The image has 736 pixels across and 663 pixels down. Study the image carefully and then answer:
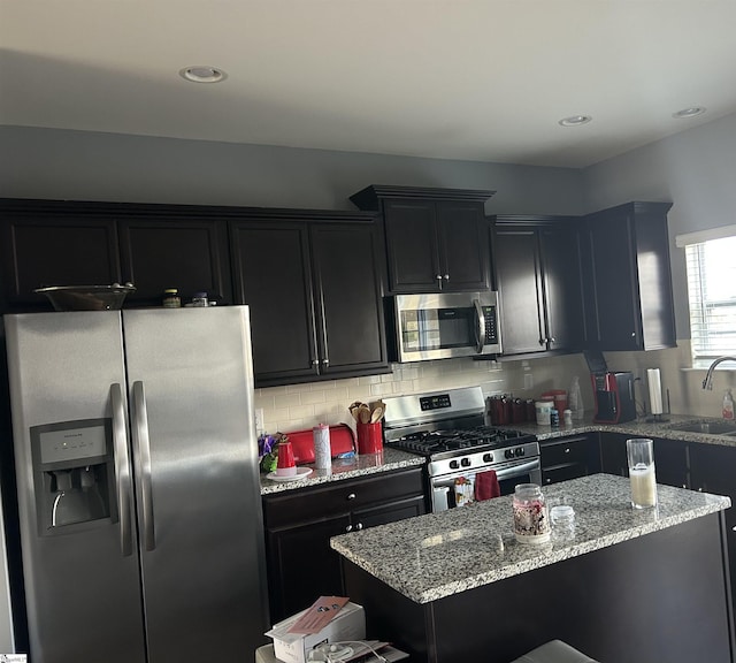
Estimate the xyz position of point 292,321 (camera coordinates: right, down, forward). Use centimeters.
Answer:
(-42, -5, 350)

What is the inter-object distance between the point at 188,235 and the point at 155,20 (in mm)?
1178

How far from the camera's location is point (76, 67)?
8.56 ft

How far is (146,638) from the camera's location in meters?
2.68

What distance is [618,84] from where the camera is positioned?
10.6ft

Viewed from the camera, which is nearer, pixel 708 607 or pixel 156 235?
pixel 708 607

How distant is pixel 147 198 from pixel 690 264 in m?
3.49

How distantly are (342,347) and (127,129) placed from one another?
5.45 feet

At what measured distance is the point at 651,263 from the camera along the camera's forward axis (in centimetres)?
426

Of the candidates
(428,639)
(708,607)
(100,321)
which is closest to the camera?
(428,639)

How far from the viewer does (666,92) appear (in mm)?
3398

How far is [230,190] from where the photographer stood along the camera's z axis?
146 inches

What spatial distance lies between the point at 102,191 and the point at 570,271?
10.4ft

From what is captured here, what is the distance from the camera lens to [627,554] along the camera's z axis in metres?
2.05

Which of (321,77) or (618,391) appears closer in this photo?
(321,77)

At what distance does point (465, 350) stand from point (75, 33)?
8.98 feet

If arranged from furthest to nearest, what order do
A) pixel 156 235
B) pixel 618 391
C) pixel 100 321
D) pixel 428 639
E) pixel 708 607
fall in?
pixel 618 391
pixel 156 235
pixel 100 321
pixel 708 607
pixel 428 639

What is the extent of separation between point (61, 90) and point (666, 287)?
3809mm

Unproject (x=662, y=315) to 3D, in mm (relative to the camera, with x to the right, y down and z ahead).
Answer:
(2006, -106, 4277)

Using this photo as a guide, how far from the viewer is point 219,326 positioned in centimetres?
290

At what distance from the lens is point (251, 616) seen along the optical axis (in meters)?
2.92

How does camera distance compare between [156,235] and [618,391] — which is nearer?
[156,235]

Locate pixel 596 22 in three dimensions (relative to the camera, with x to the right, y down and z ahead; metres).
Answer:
(0.92, -1.25, 2.54)
